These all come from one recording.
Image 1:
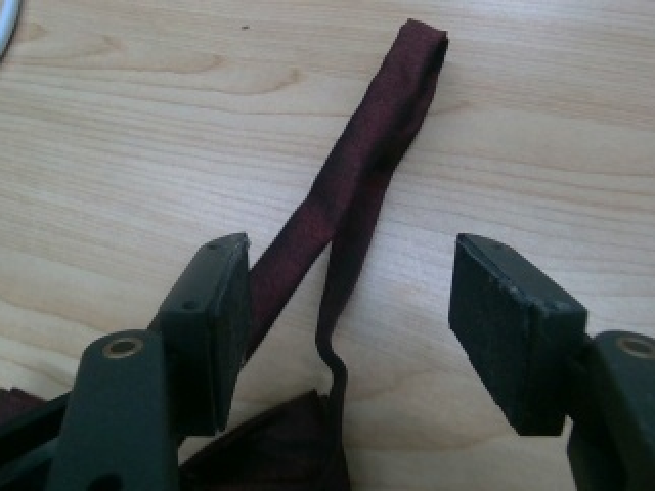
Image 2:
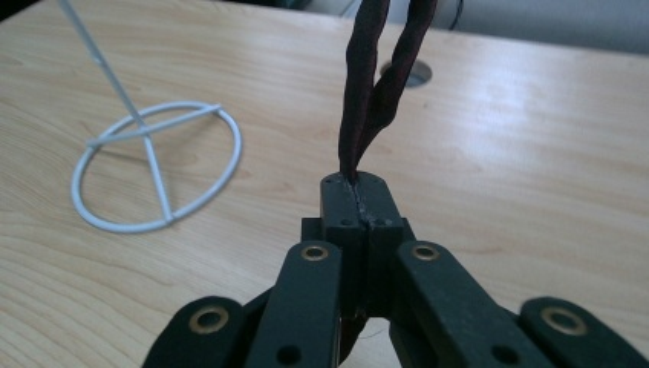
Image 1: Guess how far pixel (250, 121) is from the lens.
Depth: 0.171 m.

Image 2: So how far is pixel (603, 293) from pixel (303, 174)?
0.198 m

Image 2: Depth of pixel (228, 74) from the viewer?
Estimated at 0.341 m.

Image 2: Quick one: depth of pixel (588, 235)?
Close to 0.206 m.

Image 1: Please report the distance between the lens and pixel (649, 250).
Looks like 0.146 m.

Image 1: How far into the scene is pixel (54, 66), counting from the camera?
Pixel (54, 66) sits about 0.186 m away.

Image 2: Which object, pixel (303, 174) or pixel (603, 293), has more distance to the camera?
pixel (303, 174)

